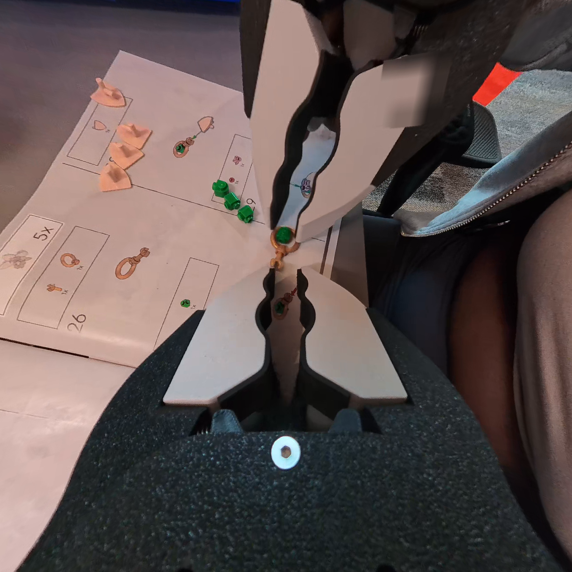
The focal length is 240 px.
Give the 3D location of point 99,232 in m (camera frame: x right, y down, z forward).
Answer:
(-0.105, -0.030, 0.135)

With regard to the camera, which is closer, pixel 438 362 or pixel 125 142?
pixel 125 142

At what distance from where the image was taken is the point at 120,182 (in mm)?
143

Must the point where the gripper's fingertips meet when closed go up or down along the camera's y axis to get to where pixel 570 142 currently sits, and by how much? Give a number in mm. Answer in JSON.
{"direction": "up", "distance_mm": 75}

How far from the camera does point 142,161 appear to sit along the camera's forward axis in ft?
0.489

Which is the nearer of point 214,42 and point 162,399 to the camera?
point 162,399

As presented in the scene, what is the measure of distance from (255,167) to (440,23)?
0.083 m

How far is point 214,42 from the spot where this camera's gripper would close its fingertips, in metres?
0.186

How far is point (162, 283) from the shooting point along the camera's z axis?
134 mm

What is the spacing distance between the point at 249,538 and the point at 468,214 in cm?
24.9

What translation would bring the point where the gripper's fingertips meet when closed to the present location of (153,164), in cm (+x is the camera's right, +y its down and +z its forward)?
(-8.3, -6.7, 0.6)

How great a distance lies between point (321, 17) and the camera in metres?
0.092

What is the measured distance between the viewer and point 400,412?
0.060 metres

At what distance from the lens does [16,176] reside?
0.134m

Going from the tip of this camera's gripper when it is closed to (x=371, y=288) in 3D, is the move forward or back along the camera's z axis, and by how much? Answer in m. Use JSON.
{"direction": "forward", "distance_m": 0.147}

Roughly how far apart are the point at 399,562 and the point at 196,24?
0.292 m

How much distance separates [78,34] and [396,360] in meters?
0.274

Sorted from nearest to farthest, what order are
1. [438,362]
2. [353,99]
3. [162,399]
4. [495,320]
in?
[162,399] → [353,99] → [495,320] → [438,362]

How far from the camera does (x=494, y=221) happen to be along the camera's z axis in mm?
213

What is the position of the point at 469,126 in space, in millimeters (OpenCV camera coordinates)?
(203, -177, 266)

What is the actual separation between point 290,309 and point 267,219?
5.5cm

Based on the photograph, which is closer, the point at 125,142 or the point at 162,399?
the point at 162,399

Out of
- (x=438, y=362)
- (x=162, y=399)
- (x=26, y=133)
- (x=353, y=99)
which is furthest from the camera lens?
(x=438, y=362)

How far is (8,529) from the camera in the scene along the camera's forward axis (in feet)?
0.331

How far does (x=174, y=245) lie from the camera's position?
14.0 cm

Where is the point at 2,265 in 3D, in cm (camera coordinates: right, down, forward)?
(-14.5, -1.1, 12.2)

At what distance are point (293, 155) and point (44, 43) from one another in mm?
190
